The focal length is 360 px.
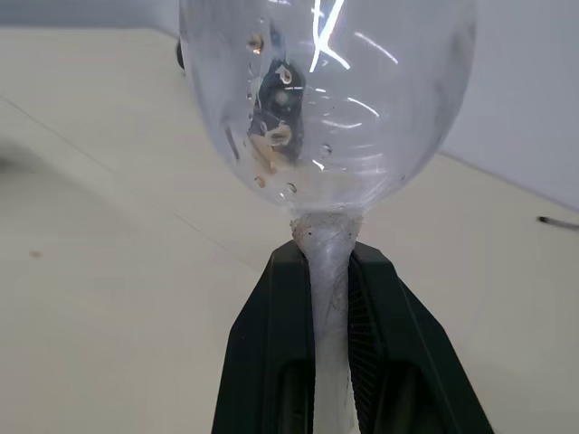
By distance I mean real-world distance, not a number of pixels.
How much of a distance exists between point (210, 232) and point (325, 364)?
210 millimetres

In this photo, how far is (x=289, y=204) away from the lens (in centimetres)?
9.0

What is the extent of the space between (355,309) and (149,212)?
0.765 ft

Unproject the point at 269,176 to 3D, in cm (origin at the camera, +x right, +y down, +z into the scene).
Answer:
(-0.3, -1.0, 9.0)

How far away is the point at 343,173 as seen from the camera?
9.2 cm

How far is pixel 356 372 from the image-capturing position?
0.070m

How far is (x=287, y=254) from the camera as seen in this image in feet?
0.269

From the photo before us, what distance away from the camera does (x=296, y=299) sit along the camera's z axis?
0.068 m

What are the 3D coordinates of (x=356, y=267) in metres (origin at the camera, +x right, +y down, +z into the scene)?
(0.016, 0.011, 0.078)

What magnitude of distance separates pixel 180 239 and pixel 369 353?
0.715 ft

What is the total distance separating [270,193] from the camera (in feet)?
0.291

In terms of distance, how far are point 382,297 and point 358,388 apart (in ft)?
0.060

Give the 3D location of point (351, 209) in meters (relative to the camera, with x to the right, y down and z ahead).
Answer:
(0.017, -0.002, 0.089)

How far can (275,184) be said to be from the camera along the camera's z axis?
0.089m

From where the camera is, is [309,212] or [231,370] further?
[309,212]

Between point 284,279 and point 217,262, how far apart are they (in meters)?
0.188

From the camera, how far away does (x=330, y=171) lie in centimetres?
9.2

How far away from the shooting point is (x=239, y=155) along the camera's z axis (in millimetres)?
91
